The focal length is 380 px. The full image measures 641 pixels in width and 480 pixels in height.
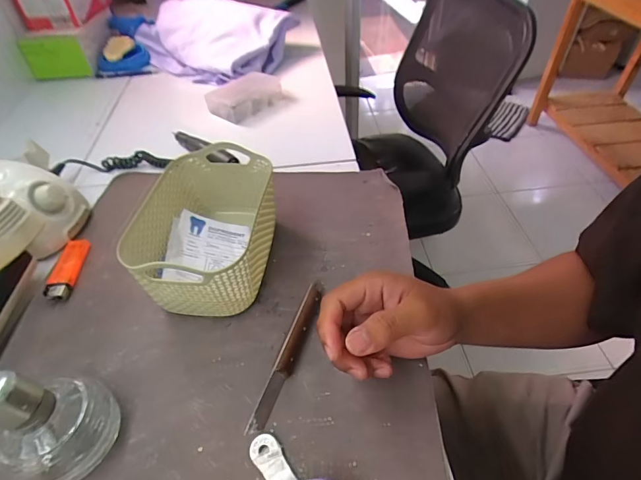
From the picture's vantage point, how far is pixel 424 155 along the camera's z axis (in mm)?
1354

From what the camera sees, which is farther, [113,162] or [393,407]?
[113,162]

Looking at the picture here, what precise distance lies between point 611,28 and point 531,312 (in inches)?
90.82

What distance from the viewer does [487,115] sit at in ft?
2.62

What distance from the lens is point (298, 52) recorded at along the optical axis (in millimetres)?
843

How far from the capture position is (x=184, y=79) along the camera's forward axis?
772 mm

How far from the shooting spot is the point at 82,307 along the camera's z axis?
0.39m

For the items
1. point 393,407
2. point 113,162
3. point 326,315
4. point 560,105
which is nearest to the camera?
point 326,315

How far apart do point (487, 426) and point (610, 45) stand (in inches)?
89.77

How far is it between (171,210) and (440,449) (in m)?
0.34

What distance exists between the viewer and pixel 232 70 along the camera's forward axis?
2.312 ft

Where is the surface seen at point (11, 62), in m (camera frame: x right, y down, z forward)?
(-0.626, -0.359, 0.774)

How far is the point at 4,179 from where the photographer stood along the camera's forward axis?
425 millimetres

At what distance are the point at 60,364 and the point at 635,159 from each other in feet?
6.25

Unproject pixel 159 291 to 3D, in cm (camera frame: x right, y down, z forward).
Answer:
(-14.2, 4.6, 33.7)

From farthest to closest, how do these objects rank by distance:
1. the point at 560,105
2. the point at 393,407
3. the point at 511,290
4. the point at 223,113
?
the point at 560,105
the point at 223,113
the point at 511,290
the point at 393,407

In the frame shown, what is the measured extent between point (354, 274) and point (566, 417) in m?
0.31

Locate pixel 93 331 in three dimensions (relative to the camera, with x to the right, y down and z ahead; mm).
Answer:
(-218, 88, 367)

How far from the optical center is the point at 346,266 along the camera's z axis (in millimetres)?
408

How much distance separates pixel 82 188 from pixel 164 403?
36.9 centimetres

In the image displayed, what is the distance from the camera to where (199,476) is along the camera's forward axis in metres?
0.28

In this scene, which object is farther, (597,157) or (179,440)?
(597,157)

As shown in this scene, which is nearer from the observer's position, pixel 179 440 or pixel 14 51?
pixel 179 440
